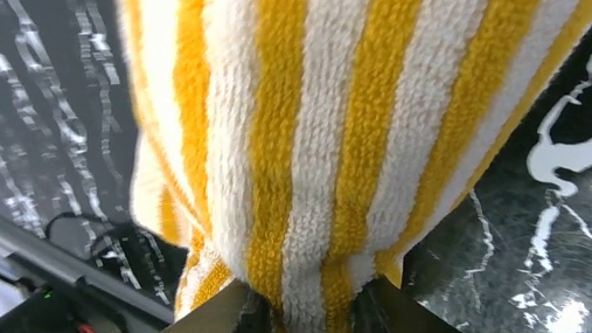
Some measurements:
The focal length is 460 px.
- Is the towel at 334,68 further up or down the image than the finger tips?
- up
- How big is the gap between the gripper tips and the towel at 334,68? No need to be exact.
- 8 cm
